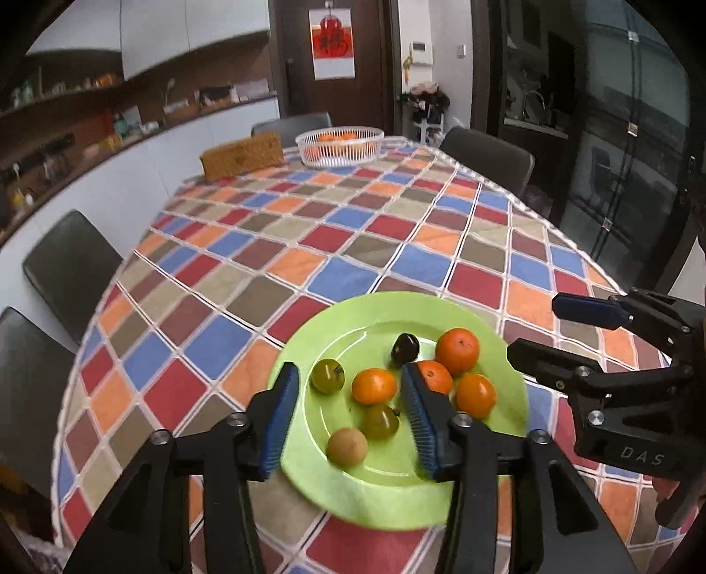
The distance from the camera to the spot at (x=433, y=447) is 7.0 centimetres.
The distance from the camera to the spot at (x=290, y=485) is 16.7 centimetres.
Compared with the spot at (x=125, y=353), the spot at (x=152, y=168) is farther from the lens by 96.2 centimetres.
